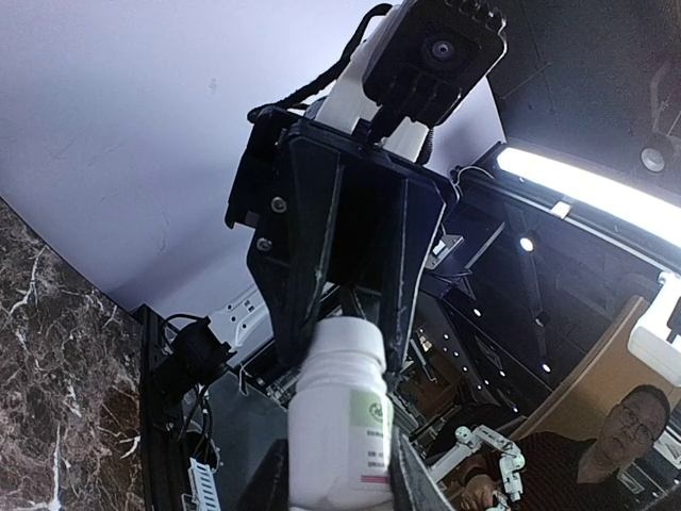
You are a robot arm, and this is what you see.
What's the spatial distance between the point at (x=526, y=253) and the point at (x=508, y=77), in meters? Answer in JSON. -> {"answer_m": 2.150}
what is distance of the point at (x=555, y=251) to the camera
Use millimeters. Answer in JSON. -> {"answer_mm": 3523}
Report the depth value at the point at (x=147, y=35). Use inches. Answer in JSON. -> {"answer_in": 18.9}
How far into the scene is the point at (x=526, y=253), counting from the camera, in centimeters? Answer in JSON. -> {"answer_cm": 387.6}
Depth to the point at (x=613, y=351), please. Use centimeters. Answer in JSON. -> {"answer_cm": 204.4}
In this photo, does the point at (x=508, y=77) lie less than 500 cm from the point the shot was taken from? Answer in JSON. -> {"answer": true}
